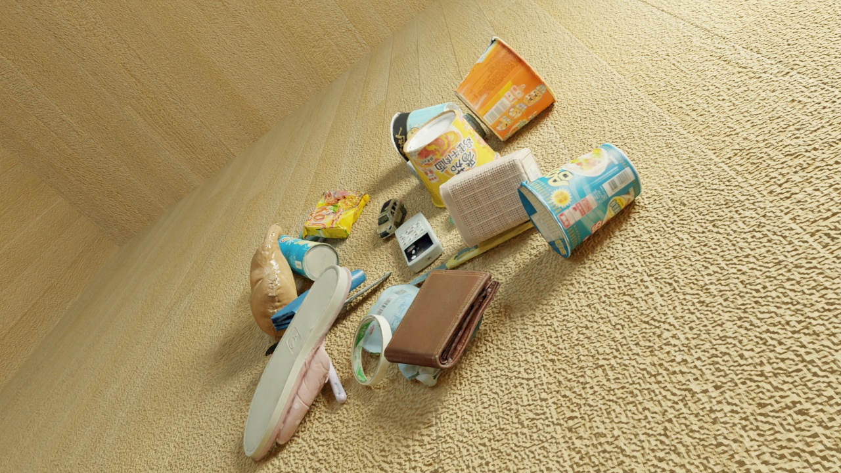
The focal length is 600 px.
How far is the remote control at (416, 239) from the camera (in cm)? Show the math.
Edges: (404, 222), (429, 264)
Actual size parallel to the image plane ≈ 7.7 cm
Size in pixels = √((429 − 404)² + (264 − 222)²) = 49 px
Distance from the camera = focal length × actual size ÷ size in pixels = 600 × 7.7 ÷ 49 = 94.3 cm
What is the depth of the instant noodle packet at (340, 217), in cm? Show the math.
Edges: (303, 237), (368, 195)
Actual size parallel to the image plane ≈ 15.5 cm
Size in pixels = √((368 − 303)² + (237 − 195)²) = 77 px
Distance from the camera = focal length × actual size ÷ size in pixels = 600 × 15.5 ÷ 77 = 120.8 cm
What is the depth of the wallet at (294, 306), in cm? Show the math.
Edges: (272, 323), (362, 271)
Actual size parallel to the image plane ≈ 16.0 cm
Size in pixels = √((362 − 272)² + (323 − 271)²) = 104 px
Distance from the camera = focal length × actual size ÷ size in pixels = 600 × 16.0 ÷ 104 = 92.3 cm
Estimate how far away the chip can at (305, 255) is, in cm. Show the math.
Edges: (280, 250), (339, 262)
Actual size parallel to the image plane ≈ 11.3 cm
Size in pixels = √((339 − 280)² + (262 − 250)²) = 60 px
Distance from the camera = focal length × actual size ÷ size in pixels = 600 × 11.3 ÷ 60 = 113.0 cm
